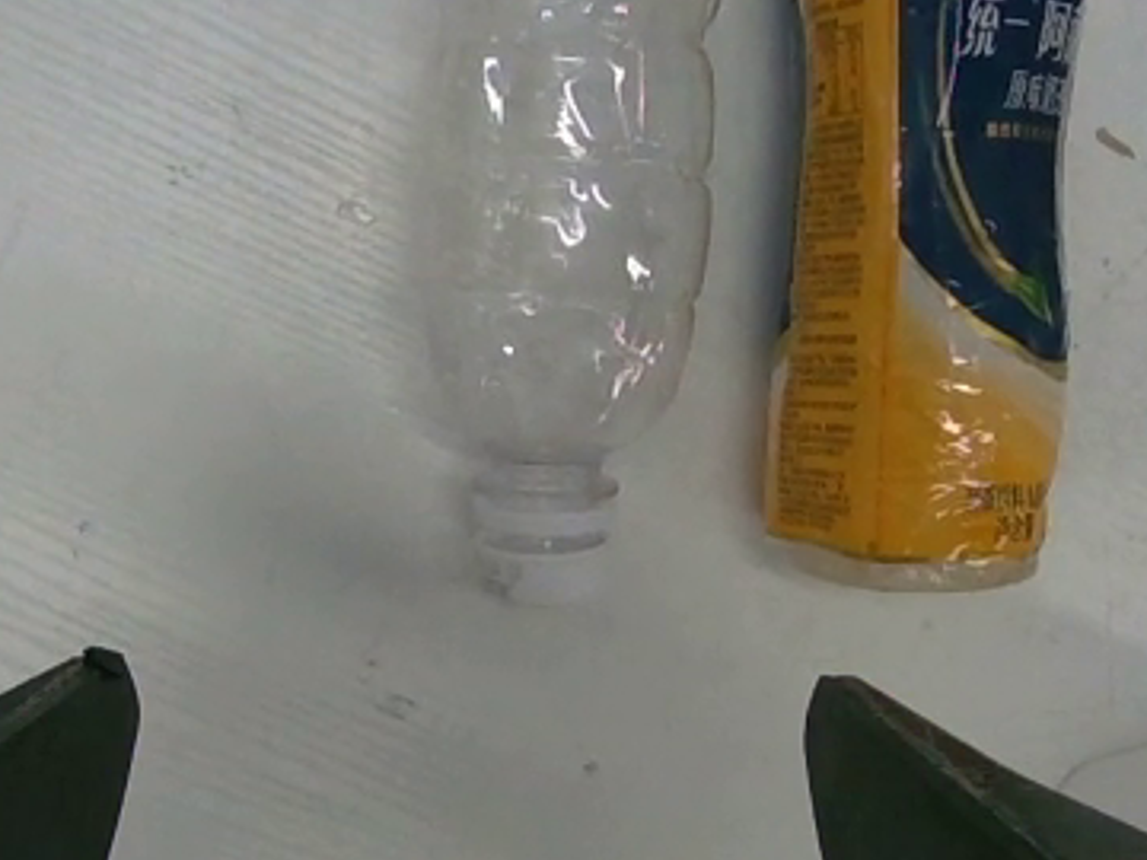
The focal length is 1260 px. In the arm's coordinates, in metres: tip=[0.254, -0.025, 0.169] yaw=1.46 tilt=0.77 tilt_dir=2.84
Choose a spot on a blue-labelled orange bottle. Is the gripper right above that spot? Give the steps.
Blue-labelled orange bottle: pixel (928, 192)
Spot straight below the gripper: (375, 536)
Error right in the picture ≈ 0.109 m
Error up in the picture ≈ 0.077 m
Picture right, in the arm's axes = (cos(yaw), sin(yaw)) = (cos(1.46), sin(1.46)) = (0.111, 0.994)
Picture up, in the arm's axes = (-sin(yaw), cos(yaw)) = (-0.994, 0.111)
Move = error right × picture right + error up × picture up = 0.109 × (0.111, 0.994) + 0.077 × (-0.994, 0.111) = (-0.064, 0.117) m
New position = tip + move = (0.254, -0.025) + (-0.064, 0.117) = (0.190, 0.092) m
Distance to move = √((-0.064)² + 0.117²) = 0.133 m
Lined up (within 0.02 m)? 0.133 ≥ 0.02, so no
